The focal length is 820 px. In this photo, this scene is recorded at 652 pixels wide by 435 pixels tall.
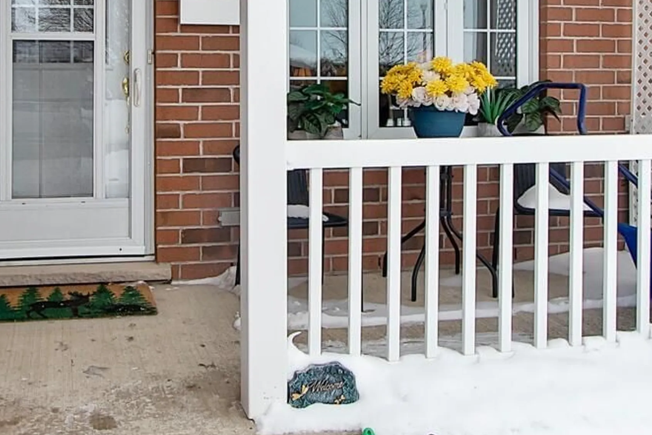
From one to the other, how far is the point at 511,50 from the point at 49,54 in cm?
253

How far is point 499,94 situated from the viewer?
3754 millimetres

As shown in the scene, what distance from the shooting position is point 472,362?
2914mm

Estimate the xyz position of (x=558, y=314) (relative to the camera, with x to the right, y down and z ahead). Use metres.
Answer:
(1.01, 0.41, 3.69)

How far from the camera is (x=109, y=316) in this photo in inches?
142

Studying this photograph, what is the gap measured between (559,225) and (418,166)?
2034 mm

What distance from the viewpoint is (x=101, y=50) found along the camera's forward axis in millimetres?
4062

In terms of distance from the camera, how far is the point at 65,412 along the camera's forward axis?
2633 mm

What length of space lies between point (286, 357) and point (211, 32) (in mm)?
2016

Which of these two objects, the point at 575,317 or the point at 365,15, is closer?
the point at 575,317

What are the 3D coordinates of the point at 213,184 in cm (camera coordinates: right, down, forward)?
(-58, -17, 420)

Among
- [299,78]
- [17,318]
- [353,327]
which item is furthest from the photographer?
[299,78]

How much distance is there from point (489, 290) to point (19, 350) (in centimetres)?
220

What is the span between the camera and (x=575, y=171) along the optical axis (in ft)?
9.82

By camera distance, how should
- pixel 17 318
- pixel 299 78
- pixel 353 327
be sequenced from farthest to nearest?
pixel 299 78 → pixel 17 318 → pixel 353 327

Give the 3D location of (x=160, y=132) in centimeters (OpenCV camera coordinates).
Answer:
(-83, -43, 409)

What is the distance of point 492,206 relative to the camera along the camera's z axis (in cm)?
467

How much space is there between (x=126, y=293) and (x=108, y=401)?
1261 mm

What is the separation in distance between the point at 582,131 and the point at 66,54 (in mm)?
2603

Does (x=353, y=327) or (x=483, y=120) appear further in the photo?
(x=483, y=120)

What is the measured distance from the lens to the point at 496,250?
14.5 feet

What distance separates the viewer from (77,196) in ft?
13.6

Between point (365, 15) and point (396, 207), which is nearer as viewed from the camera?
point (396, 207)
